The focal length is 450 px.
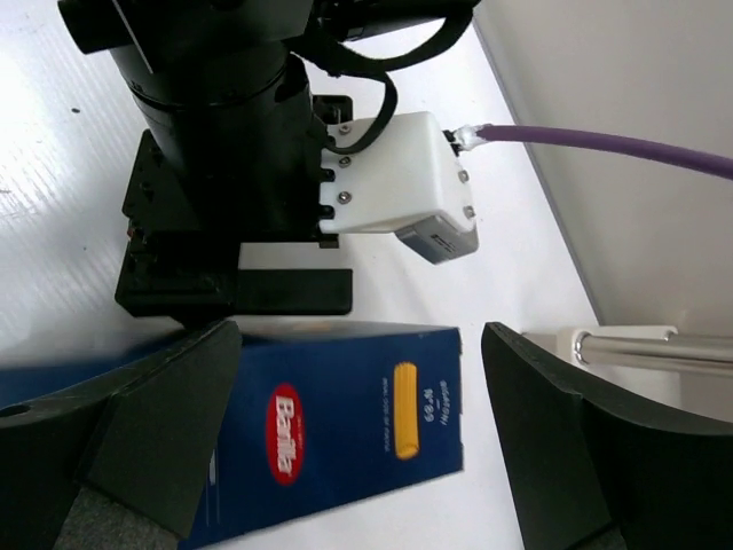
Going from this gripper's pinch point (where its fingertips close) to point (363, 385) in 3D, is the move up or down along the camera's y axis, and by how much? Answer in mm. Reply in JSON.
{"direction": "down", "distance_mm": 31}

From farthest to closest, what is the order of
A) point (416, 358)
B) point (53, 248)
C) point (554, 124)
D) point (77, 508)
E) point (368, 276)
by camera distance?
1. point (554, 124)
2. point (368, 276)
3. point (53, 248)
4. point (416, 358)
5. point (77, 508)

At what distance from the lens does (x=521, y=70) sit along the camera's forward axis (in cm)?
47.1

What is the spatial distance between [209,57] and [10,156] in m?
0.221

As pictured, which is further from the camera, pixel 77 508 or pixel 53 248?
pixel 53 248

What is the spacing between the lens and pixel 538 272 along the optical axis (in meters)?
0.484

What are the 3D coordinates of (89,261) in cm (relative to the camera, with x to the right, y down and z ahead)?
(-17.1, -0.6, 26.6)

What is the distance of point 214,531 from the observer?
6.53 inches

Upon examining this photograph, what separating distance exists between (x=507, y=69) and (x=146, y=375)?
1.598ft

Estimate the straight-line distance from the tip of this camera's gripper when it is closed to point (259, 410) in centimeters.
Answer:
6.0

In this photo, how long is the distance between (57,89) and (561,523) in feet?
1.065

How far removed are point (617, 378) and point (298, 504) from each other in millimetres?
368

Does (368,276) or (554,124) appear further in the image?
(554,124)

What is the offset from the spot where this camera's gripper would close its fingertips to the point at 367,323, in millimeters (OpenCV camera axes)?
(-2, 22, 207)

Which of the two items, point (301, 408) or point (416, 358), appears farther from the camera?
point (416, 358)

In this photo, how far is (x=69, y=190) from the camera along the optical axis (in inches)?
10.33

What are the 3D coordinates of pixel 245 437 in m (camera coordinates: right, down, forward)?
(-0.051, 0.064, 0.173)

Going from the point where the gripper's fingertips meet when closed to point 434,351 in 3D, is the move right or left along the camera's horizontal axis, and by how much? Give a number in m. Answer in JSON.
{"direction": "right", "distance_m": 0.033}

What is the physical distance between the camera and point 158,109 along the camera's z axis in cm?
13.0

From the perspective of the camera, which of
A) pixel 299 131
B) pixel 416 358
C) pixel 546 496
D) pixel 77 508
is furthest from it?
pixel 416 358

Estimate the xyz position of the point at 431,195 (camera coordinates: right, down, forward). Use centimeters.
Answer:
(2.1, -3.0, 17.5)

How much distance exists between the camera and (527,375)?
0.105m

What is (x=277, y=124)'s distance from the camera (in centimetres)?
14.7

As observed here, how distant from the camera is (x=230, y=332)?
0.462ft

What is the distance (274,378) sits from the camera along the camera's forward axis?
180 millimetres

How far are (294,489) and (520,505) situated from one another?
0.104 meters

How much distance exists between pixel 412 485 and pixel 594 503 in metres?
0.149
